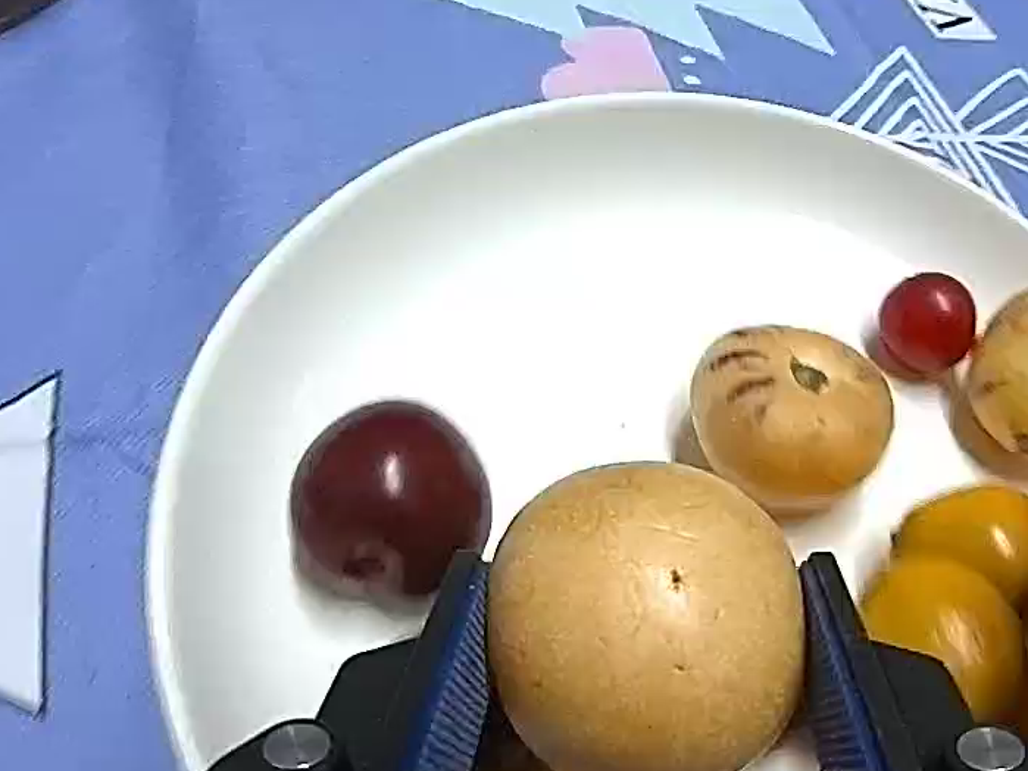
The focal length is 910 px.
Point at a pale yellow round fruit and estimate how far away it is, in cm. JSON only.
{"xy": [646, 617], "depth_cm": 9.9}
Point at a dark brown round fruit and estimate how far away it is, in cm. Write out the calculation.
Location: (393, 484)
Endpoints: (390, 402), (390, 596)
Size in the image = 596 - 402 = 194 px
Real size: about 3.7 cm
Depth = focal length * real size / size in the image = 910 * 3.7 / 194 = 17.4 cm
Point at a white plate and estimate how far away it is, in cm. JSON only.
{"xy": [540, 271], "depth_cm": 23.8}
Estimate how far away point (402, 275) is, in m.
0.218
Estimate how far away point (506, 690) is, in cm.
10.6
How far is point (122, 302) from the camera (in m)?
0.223
